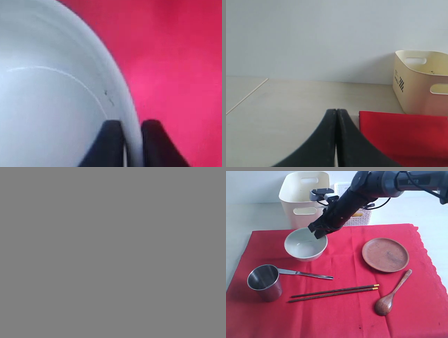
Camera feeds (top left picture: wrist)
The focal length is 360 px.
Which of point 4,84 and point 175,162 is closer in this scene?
point 175,162

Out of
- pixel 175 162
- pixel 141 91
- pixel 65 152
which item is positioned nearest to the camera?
pixel 175 162

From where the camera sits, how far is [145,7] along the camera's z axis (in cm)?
19.5

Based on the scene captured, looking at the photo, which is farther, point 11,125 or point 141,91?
point 141,91

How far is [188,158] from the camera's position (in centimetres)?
18.4

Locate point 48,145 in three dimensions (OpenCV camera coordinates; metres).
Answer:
(-0.023, 0.023, 0.143)

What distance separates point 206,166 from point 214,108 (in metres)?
0.027

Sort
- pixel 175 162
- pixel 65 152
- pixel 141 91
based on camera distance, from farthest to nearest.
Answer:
1. pixel 141 91
2. pixel 65 152
3. pixel 175 162

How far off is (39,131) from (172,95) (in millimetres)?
74

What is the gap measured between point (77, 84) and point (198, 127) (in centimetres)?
7.1

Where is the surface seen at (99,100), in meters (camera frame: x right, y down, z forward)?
(-0.004, 0.007, 0.144)

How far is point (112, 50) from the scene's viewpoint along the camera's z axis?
20.1 cm

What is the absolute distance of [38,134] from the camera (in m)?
0.144

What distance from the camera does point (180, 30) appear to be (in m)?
0.187

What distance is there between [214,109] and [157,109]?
2.9cm

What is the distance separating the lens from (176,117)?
7.35 inches

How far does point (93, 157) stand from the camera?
9.4 centimetres

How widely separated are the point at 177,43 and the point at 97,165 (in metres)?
0.112

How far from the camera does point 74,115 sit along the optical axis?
14.4 cm

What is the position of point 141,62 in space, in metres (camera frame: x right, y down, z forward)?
(0.016, -0.011, 0.194)

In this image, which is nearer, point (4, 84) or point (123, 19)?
point (4, 84)

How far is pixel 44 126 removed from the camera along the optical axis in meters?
0.144
